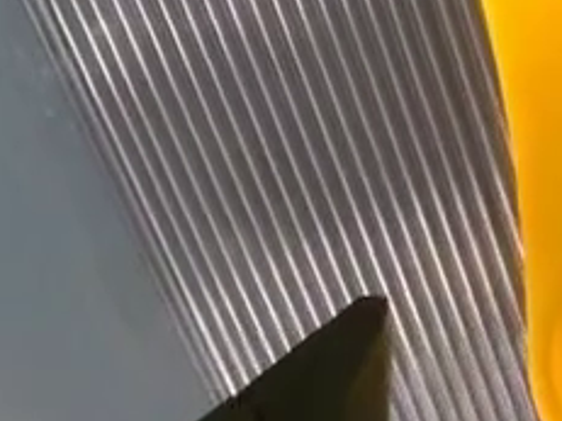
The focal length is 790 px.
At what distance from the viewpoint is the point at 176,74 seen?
143 mm

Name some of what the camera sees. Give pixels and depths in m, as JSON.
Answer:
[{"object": "basket floor", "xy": [181, 113], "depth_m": 0.146}]

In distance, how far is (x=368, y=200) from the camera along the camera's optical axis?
14.5cm

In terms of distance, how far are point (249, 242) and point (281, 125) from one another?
2.3 centimetres

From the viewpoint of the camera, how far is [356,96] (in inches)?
5.48

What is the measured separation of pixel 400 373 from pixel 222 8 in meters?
0.077

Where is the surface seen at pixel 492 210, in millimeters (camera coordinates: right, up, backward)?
(39, 0, -142)

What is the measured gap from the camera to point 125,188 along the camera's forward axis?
0.501ft

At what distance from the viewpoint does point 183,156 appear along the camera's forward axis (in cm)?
14.8

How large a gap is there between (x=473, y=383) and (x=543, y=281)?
4.1cm

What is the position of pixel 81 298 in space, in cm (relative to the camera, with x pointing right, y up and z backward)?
(-3.8, -1.7, -16.3)

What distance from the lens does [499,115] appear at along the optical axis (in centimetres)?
13.6

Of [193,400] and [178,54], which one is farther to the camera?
[193,400]

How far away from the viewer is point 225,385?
163mm

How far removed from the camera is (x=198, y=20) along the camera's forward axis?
140mm
